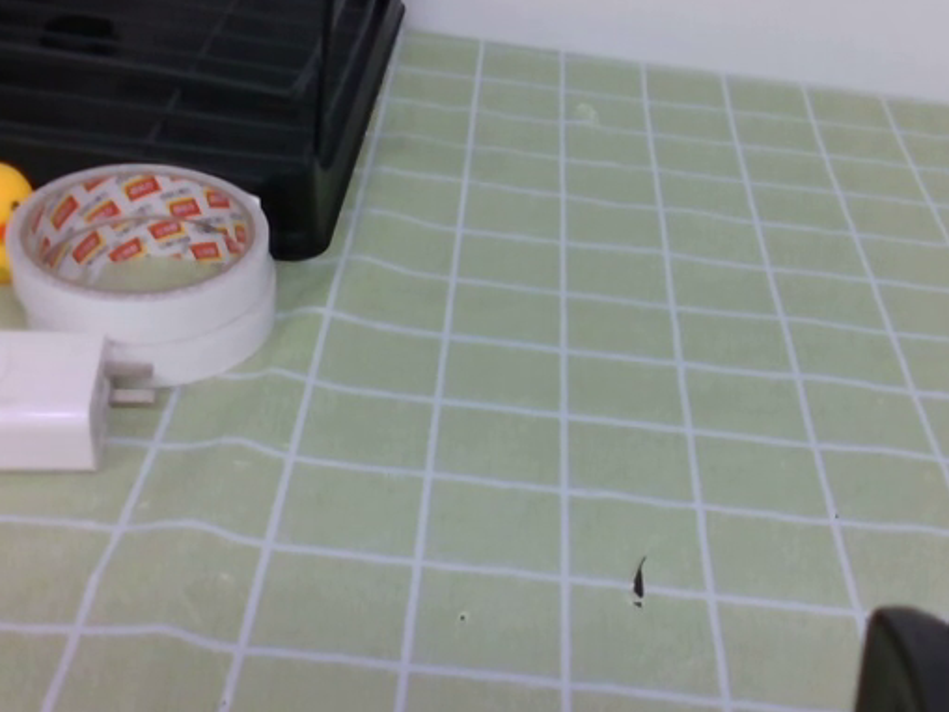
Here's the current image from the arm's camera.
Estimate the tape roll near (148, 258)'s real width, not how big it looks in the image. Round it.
9 cm.
